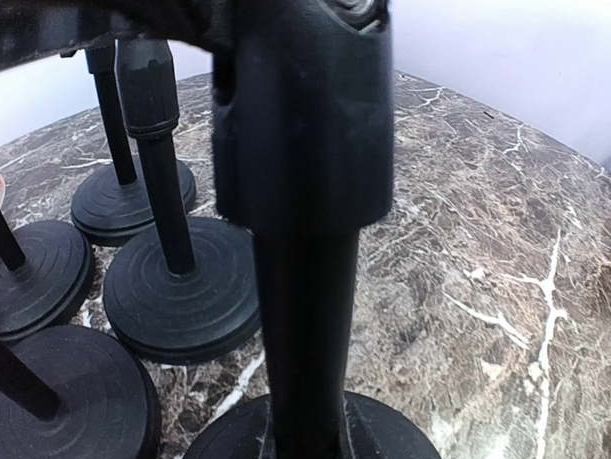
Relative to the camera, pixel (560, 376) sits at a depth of 0.17 metres.
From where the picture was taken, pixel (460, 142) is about 0.41 metres away.
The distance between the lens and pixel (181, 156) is 0.33 metres.
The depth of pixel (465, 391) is 0.16 metres.
